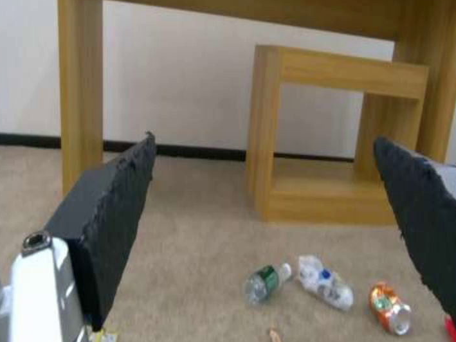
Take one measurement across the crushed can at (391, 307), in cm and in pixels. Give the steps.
True size ≈ 6.9 cm
Edge pixels: (379, 320), (400, 299)
Size in the image = sqrt((400 - 379)^2 + (320 - 299)^2) = 30 px
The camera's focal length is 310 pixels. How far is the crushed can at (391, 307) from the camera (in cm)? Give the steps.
Depth = focal length * true size / size in the image = 310 * 6.9 / 30 = 71.3 cm
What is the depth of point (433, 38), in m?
1.190
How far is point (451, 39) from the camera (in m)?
1.101
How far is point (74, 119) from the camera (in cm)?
97.6
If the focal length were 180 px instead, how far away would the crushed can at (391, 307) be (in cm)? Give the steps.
Depth = focal length * true size / size in the image = 180 * 6.9 / 30 = 41.4 cm
